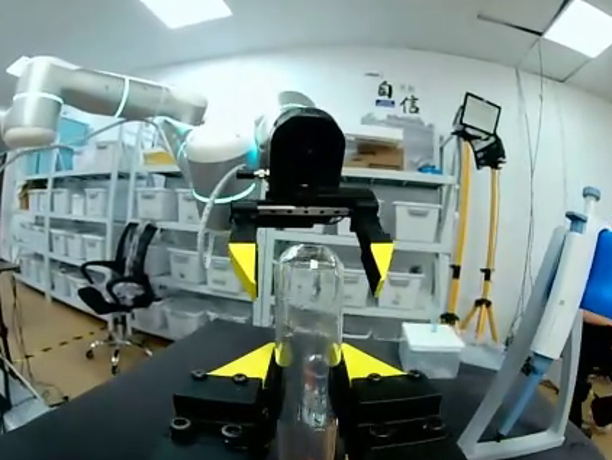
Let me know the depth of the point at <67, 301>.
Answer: 232.3 centimetres.
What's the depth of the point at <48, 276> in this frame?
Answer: 239.6 centimetres.
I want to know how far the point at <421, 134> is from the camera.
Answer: 221.2 centimetres.
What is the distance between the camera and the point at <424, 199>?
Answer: 215.4 centimetres.
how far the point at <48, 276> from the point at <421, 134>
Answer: 388.1 centimetres.
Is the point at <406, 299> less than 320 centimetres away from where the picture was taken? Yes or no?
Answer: Yes.
